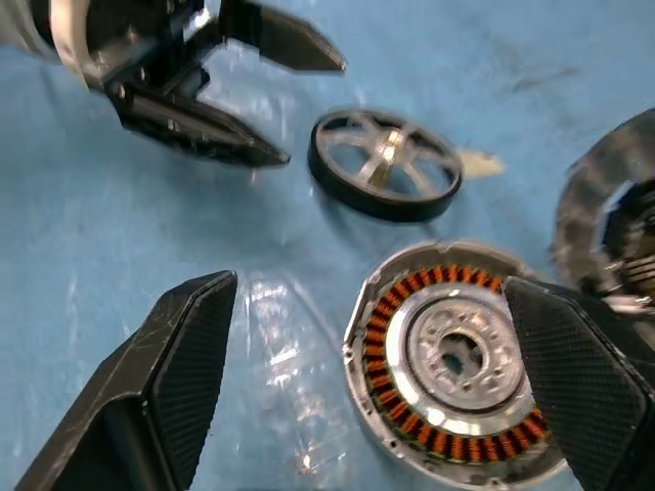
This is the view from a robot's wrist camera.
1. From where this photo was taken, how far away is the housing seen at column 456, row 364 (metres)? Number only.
0.158
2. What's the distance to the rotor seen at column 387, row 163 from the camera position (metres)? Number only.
0.205
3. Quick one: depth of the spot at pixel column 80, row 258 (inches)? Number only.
8.4
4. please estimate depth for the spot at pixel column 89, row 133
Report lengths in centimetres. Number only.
26.1
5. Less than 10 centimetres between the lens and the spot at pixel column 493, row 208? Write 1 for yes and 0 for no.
0
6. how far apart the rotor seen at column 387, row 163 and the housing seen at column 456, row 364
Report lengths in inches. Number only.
4.0
